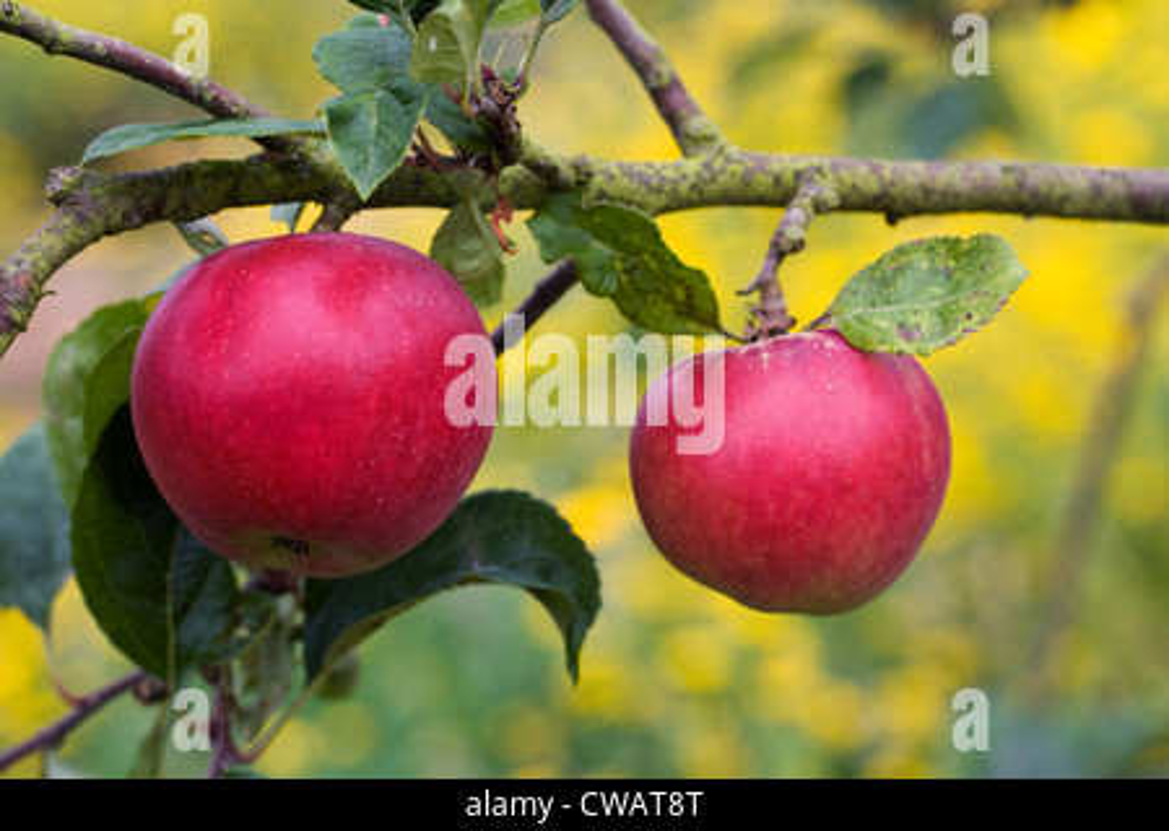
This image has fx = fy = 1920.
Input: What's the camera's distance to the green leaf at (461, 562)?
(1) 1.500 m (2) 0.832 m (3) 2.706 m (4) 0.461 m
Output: (4) 0.461 m
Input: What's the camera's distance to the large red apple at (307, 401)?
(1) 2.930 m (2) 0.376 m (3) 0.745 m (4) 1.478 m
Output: (2) 0.376 m
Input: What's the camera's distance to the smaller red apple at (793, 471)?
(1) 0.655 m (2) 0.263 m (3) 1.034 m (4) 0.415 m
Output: (4) 0.415 m
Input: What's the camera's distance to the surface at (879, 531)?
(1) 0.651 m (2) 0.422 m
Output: (2) 0.422 m
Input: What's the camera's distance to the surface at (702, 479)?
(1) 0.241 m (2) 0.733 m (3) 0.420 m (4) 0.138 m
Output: (3) 0.420 m
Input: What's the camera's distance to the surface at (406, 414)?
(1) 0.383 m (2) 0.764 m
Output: (1) 0.383 m
